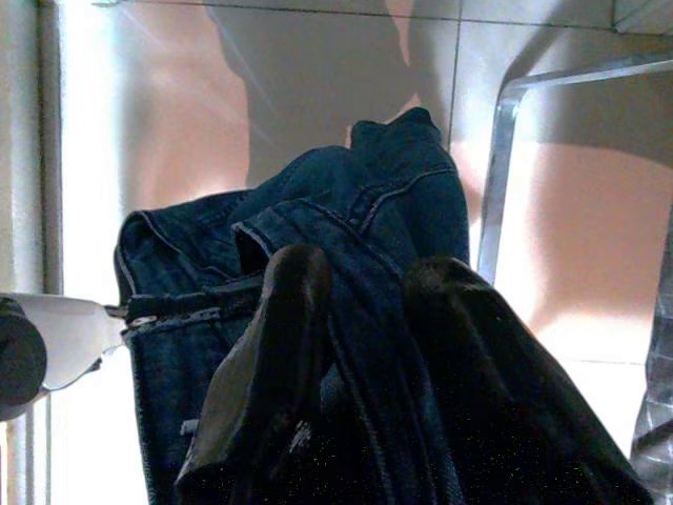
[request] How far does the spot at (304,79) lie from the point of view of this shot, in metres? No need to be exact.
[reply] 0.60 metres or so.
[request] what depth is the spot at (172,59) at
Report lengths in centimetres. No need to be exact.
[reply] Roughly 60 centimetres.
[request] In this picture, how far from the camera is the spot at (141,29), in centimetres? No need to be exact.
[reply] Approximately 60 centimetres.
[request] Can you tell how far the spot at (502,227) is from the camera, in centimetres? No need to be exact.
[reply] The camera is 64 centimetres from the spot at (502,227).
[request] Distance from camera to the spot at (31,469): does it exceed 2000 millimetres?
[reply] Nope.
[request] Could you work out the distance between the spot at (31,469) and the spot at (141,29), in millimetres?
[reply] Close to 783 millimetres.
